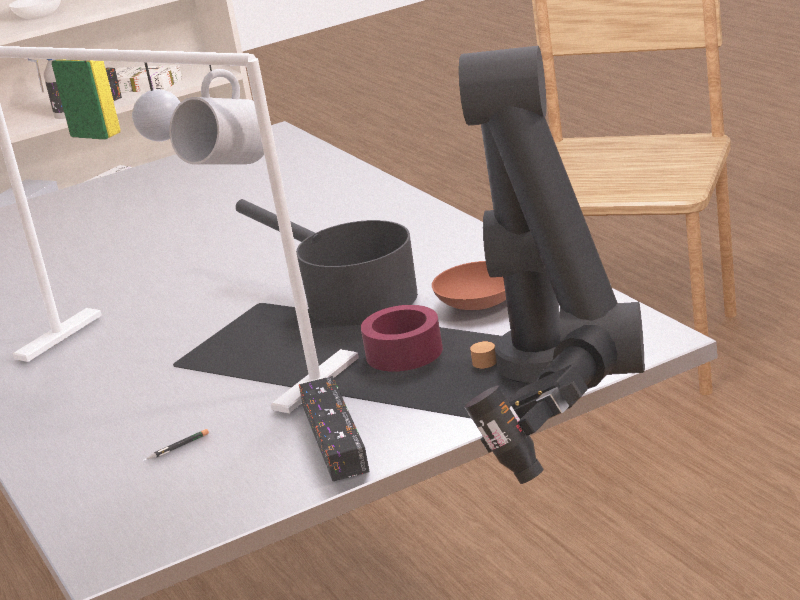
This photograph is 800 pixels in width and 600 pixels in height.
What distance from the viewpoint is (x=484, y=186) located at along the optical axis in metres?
4.700

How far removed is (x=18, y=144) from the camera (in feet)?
12.431

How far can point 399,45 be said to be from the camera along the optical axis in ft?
20.884

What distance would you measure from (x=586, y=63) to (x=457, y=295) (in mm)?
3656

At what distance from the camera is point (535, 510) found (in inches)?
118.60

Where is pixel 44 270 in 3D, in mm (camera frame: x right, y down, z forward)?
(-532, -44, 2265)

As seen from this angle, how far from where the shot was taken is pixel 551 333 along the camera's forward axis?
194.7 centimetres

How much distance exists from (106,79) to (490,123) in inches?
22.20

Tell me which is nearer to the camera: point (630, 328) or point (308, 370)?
point (630, 328)

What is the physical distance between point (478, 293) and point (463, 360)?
20.6 cm

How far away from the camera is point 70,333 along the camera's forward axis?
2.314 meters

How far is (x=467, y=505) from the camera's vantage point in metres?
3.067

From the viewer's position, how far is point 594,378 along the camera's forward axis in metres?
1.764

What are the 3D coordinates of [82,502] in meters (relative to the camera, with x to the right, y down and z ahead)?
(-0.389, 0.248, 1.855)

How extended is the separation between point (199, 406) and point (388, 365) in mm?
260

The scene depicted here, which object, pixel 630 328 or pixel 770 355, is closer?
pixel 630 328

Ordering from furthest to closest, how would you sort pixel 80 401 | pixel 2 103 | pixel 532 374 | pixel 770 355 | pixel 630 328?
pixel 2 103, pixel 770 355, pixel 80 401, pixel 532 374, pixel 630 328

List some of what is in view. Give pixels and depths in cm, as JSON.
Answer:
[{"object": "cylinder", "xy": [483, 355], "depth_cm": 200.2}, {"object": "pot", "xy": [354, 283], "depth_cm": 216.3}]
